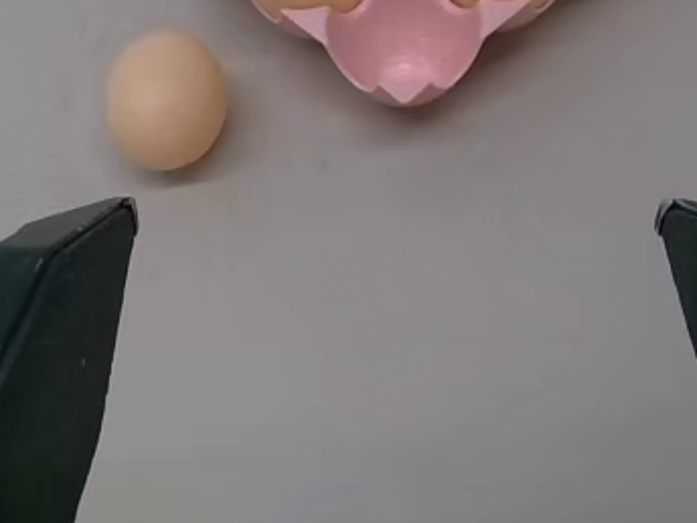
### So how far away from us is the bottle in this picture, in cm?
I'd need a view that shows the bottle, and this one doesn't.

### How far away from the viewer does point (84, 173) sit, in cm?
25.2 centimetres

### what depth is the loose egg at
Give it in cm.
22.9 centimetres

